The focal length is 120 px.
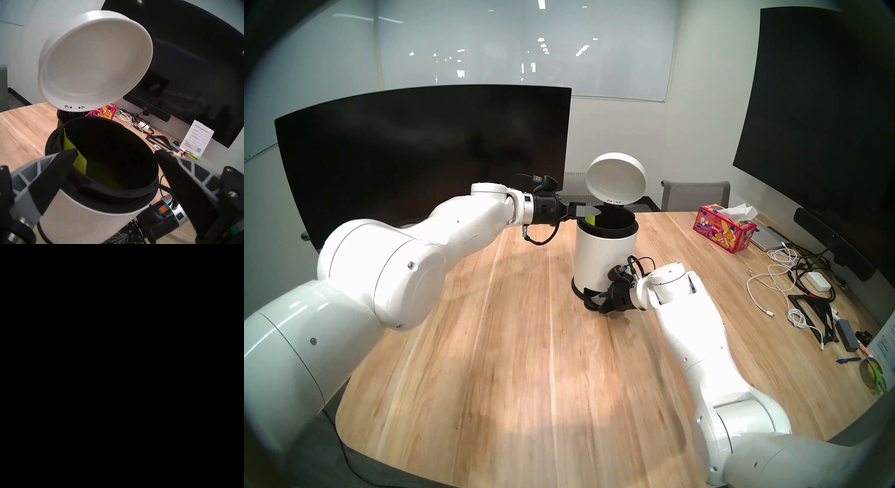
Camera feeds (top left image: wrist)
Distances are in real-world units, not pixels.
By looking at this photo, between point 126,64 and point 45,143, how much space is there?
41.8 centimetres

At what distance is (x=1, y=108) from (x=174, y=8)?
142.5 centimetres

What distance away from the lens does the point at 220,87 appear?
2.885 ft

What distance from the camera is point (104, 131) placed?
23.2 centimetres

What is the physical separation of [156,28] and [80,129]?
1120mm

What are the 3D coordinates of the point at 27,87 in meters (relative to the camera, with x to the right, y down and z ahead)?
(-1.495, -0.542, 1.670)

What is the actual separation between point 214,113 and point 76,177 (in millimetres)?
1185

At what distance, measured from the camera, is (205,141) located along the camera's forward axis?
986 millimetres

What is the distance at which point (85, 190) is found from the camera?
0.330ft

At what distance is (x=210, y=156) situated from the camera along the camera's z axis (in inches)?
44.83

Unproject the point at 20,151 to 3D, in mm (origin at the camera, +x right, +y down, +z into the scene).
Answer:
(-333, 98, 342)

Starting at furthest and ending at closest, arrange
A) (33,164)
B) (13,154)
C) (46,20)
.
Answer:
(46,20), (13,154), (33,164)

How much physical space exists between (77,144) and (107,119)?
0.072 metres

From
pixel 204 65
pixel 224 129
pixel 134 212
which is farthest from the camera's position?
pixel 224 129

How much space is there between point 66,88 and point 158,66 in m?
0.978

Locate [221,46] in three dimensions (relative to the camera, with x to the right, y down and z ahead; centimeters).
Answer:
(80.4, -60.3, 78.9)

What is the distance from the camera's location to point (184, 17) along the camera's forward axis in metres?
0.809

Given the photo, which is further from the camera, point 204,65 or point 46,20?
point 46,20

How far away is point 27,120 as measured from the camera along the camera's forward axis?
479 millimetres

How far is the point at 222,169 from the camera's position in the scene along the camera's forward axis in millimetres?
1128

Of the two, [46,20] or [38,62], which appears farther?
[46,20]

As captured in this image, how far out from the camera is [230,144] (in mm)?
955
